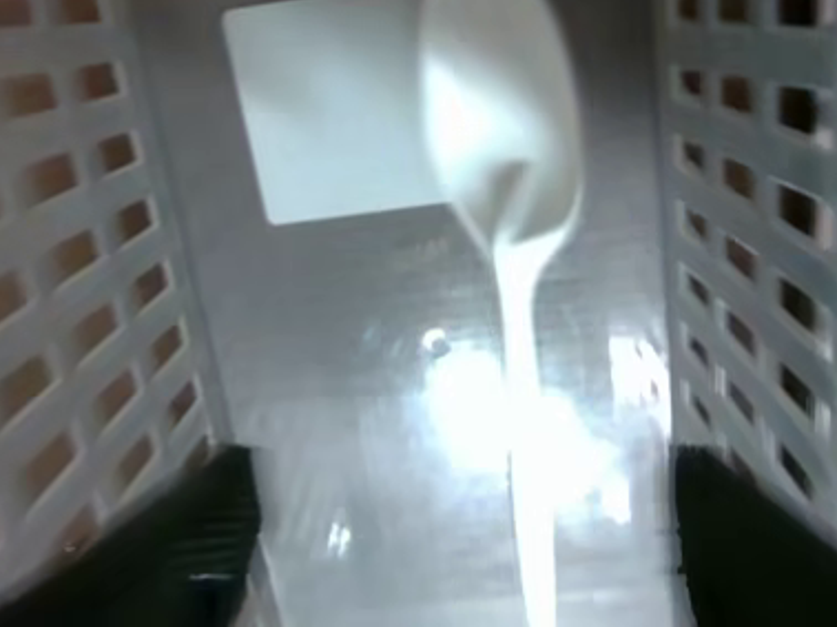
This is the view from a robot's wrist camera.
What lateral offset separates the white plastic spoon from the gripper's fingertips (inches)? Format: JSON Positive means right. -> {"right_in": 0.3}
Suppose you drive the end effector forward by 5 inches. Would you still come up short of the white plastic spoon? Format: JSON -> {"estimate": false}
